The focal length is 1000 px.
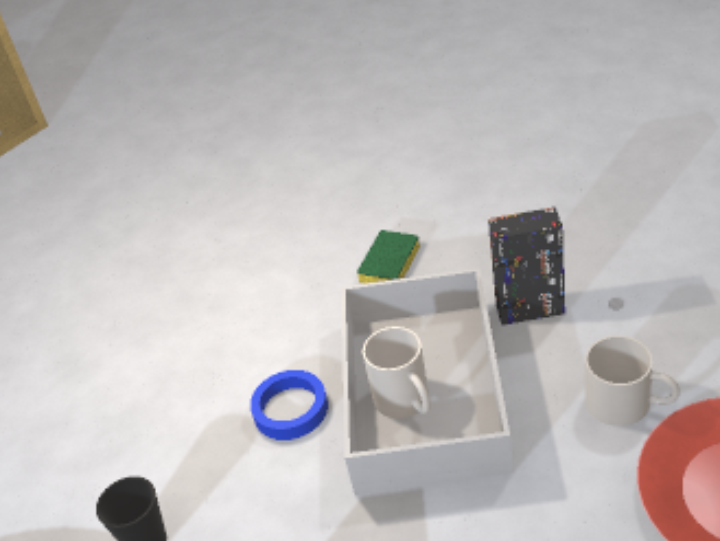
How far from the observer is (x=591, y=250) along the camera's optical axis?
151.7 cm

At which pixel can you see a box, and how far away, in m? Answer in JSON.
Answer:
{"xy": [528, 266], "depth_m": 1.359}

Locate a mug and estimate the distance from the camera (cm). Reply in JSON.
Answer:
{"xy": [397, 384], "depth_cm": 128.9}

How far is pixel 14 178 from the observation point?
1.902 m

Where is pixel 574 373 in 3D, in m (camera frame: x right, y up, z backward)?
(0.293, -0.140, -1.346)

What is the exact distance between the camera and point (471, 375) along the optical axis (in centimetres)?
136.9

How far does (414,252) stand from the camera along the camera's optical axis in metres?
1.563

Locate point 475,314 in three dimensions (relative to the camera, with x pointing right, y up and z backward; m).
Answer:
(0.171, -0.064, -1.453)

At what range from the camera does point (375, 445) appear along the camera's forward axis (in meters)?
1.309

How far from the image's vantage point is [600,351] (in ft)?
4.226

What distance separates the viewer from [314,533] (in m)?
1.232

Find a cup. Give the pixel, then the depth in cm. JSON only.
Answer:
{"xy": [125, 509], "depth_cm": 125.0}

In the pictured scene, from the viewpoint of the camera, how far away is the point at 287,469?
1308 mm
